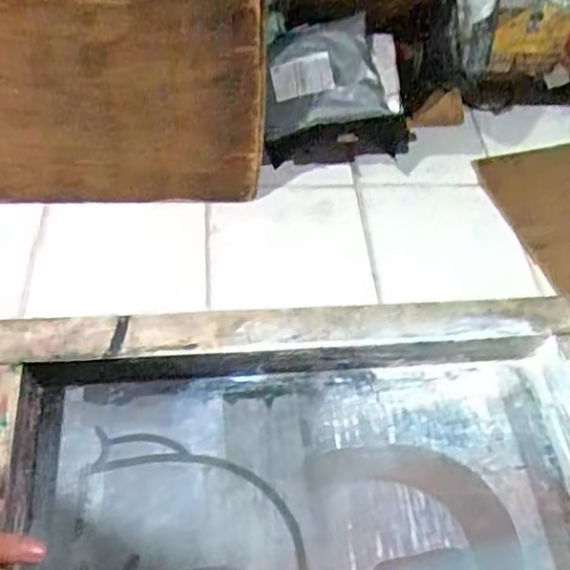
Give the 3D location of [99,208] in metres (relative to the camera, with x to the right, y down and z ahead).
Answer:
(-0.485, -0.200, 1.671)

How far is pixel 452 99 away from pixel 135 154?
82.8 cm

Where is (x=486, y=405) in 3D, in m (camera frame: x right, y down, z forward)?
(0.160, 0.096, 0.509)

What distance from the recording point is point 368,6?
154.4 cm

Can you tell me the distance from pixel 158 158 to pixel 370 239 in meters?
0.570

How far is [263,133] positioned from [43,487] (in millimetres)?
1142

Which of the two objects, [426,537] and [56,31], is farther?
[56,31]

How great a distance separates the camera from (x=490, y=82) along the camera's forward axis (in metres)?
1.754

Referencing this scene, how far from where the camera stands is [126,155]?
62.55 inches

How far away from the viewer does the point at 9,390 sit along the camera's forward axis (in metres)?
0.458

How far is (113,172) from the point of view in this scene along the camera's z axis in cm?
162.7

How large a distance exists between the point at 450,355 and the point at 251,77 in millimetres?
1011

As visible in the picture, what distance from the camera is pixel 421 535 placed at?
1.477ft

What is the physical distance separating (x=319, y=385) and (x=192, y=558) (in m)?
0.159

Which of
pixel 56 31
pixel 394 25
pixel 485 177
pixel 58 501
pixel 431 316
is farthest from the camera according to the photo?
pixel 485 177

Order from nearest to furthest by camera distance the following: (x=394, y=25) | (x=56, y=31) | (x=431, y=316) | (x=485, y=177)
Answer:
(x=431, y=316) < (x=56, y=31) < (x=394, y=25) < (x=485, y=177)

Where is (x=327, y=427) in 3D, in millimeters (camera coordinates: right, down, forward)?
(32, 109, 490)

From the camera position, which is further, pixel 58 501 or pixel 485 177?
pixel 485 177

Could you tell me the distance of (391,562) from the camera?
0.438 meters

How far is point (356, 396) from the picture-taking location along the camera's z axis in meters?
0.508

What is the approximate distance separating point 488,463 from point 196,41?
3.715ft

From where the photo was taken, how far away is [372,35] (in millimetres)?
1612

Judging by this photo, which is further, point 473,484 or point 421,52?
point 421,52
